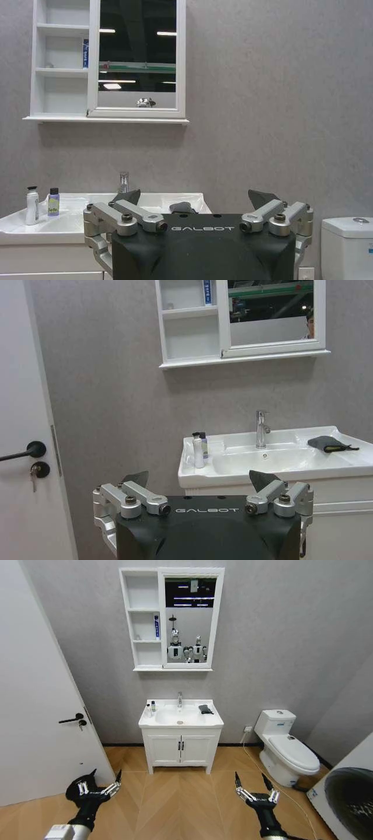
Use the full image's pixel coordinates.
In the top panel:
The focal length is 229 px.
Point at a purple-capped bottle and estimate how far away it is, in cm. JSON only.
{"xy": [53, 202], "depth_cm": 98.5}
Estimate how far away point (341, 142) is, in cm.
126.0
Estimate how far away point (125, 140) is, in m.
1.193
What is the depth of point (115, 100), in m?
1.133
